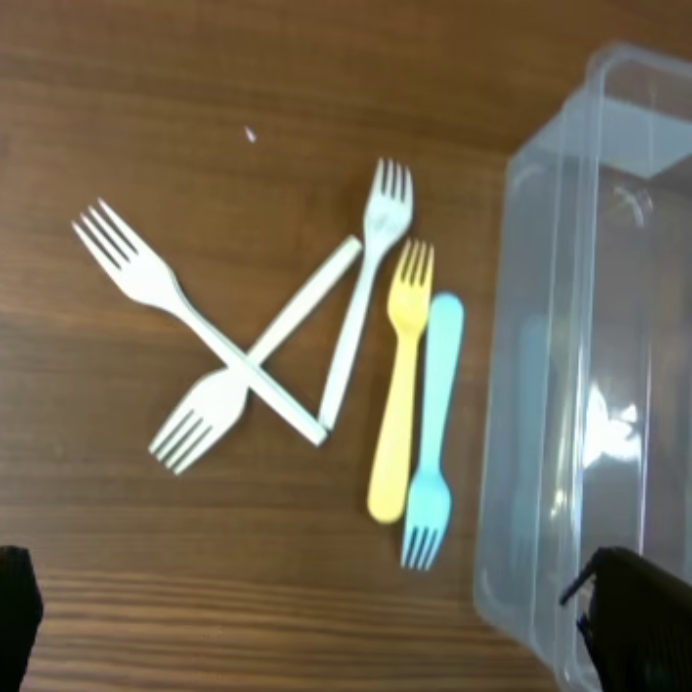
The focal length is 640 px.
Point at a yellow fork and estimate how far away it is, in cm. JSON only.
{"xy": [415, 272], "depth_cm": 37.7}
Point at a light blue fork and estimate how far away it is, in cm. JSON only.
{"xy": [427, 519], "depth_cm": 34.8}
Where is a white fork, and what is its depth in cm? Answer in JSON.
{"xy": [131, 264], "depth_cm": 33.7}
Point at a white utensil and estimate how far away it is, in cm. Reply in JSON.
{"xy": [388, 212], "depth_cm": 36.8}
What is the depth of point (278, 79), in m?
0.381
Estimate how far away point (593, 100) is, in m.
0.316
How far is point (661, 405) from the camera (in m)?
0.408
